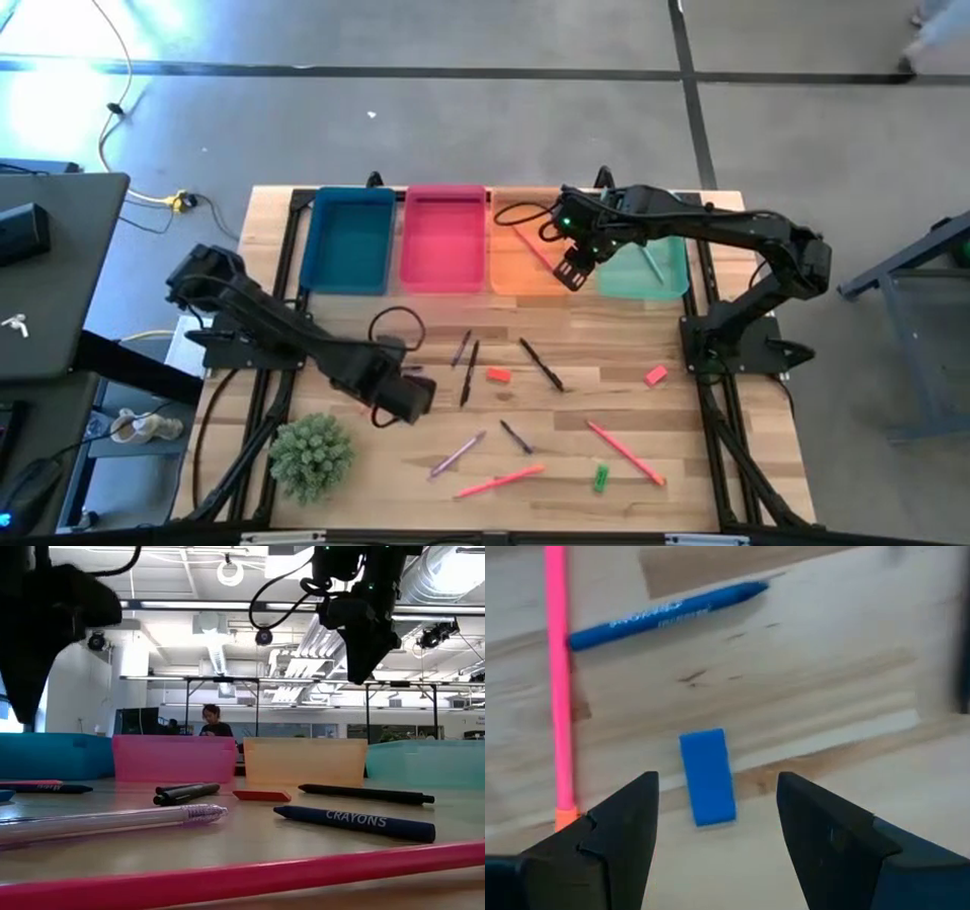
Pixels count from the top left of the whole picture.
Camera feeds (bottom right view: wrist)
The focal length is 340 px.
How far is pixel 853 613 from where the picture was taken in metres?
0.162

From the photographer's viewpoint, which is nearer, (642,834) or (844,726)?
(642,834)

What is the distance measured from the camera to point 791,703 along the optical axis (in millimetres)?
167

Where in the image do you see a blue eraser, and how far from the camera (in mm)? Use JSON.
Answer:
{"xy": [707, 776], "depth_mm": 164}

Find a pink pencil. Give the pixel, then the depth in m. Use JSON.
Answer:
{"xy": [558, 684], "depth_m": 0.146}

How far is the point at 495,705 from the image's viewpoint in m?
0.144

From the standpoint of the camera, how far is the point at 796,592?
0.156 metres

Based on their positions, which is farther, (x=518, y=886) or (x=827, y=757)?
(x=827, y=757)

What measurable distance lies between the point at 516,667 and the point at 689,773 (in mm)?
91

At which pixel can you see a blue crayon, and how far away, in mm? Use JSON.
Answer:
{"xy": [667, 613], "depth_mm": 146}

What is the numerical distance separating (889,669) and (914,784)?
2.47 inches

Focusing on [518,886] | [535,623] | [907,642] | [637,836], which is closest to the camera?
[518,886]

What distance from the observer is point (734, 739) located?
167mm

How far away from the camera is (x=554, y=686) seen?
0.146 m

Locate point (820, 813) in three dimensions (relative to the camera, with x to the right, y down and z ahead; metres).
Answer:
(0.021, 0.020, 0.082)

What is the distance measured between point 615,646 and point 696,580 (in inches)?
1.79

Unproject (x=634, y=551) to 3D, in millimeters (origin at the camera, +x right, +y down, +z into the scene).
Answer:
(-39, -74, 140)

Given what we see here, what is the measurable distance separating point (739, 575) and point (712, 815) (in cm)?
11.1

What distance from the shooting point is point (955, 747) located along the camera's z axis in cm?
18.7

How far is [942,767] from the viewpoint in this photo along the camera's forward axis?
18.8 centimetres
